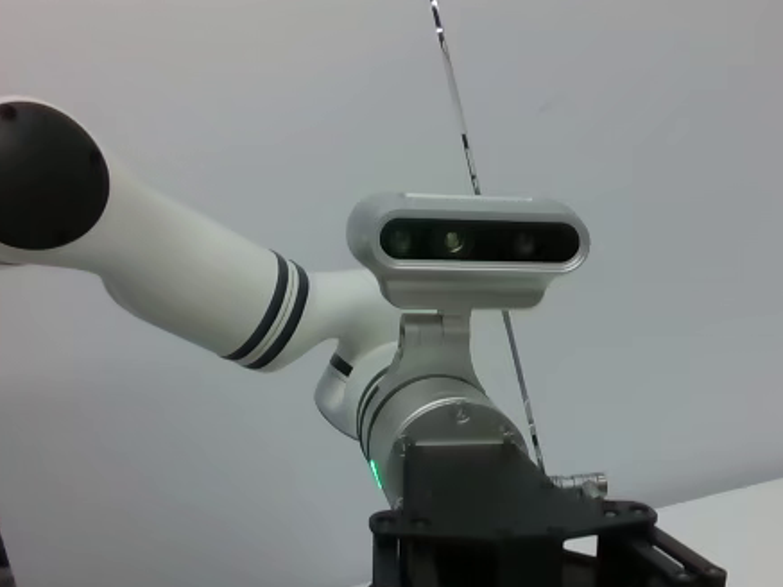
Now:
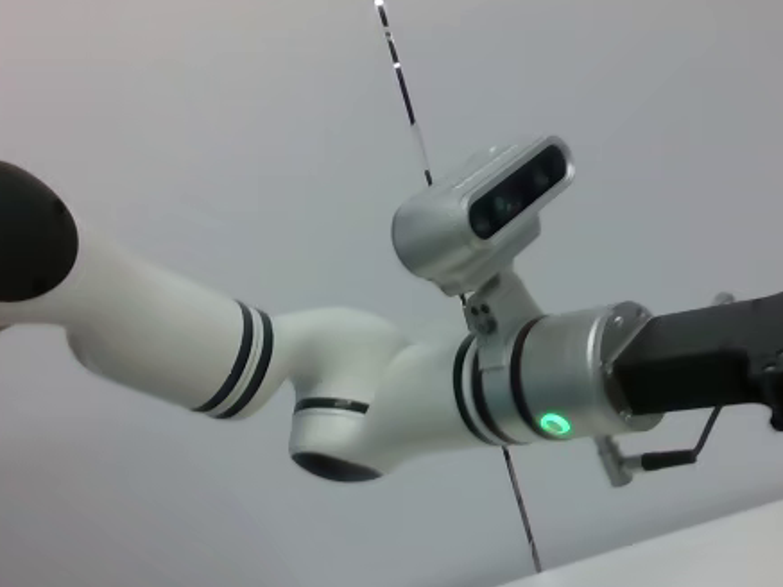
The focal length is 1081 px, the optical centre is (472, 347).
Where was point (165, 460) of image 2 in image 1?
[193, 407]
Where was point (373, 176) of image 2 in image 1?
[411, 134]
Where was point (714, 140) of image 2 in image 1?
[752, 113]
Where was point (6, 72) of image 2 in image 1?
[52, 13]
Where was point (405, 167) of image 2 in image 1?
[443, 126]
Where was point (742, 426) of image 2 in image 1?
[765, 401]
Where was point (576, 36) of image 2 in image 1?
[620, 2]
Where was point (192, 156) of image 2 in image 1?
[232, 106]
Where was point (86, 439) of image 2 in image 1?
[117, 381]
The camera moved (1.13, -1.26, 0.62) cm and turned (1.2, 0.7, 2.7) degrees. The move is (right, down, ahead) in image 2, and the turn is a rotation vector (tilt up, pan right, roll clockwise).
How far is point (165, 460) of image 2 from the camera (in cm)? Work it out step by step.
In image 1: (193, 407)
Lens distortion: small
Without the rotation = (193, 407) rotated by (-1.2, -0.7, -2.7) degrees = (182, 443)
Disparity in x = 182 - 165 = 17 px
Pixels from centre = 182 - 472 = -290 px
Depth = (focal length · move right - pixels from centre · move ahead) / disparity = (1081 · 1.13 - (-290) · 0.62) / 17 = (1221.53 - (-179.8)) / 17 = 1401.33 / 17 = 82.4 cm
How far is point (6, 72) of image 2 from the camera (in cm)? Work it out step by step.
In image 1: (52, 13)
Lens distortion: small
Without the rotation = (52, 13) rotated by (-1.2, -0.7, -2.7) degrees = (25, 56)
Disparity in x = 25 - 6 = 19 px
Pixels from centre = 25 - 472 = -447 px
Depth = (focal length · move right - pixels from centre · move ahead) / disparity = (1081 · 1.13 - (-447) · 0.62) / 19 = (1221.53 - (-277.14)) / 19 = 1498.67 / 19 = 78.9 cm
